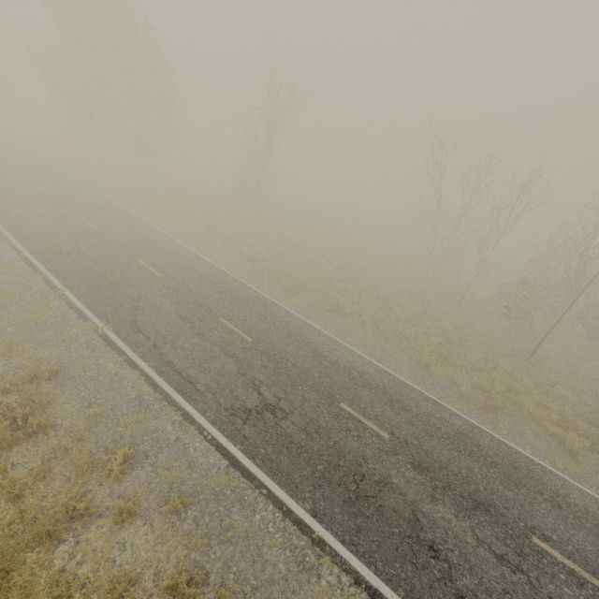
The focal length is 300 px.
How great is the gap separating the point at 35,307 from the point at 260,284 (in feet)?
30.6

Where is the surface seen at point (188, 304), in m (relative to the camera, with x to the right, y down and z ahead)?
(-4.66, 0.22, 12.59)

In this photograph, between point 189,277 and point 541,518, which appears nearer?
point 541,518

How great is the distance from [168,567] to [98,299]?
921cm

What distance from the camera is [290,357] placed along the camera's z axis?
1148 cm

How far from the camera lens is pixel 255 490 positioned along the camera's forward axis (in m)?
7.10

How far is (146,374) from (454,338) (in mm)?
15746

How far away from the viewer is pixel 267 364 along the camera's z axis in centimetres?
1072

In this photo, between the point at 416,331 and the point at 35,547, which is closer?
the point at 35,547

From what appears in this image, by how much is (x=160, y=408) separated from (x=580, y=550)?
11788 millimetres

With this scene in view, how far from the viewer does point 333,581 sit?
6020mm

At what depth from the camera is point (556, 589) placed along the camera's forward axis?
686cm

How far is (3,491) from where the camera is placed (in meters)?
5.74

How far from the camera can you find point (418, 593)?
20.0 feet

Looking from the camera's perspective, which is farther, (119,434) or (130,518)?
(119,434)

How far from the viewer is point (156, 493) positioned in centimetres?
651

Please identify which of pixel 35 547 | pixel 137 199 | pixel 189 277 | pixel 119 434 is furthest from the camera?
pixel 137 199

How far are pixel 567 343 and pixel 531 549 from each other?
69.7 feet

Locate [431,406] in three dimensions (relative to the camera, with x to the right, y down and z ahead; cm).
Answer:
(505, 408, 1141)

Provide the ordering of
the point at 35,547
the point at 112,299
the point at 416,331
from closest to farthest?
1. the point at 35,547
2. the point at 112,299
3. the point at 416,331
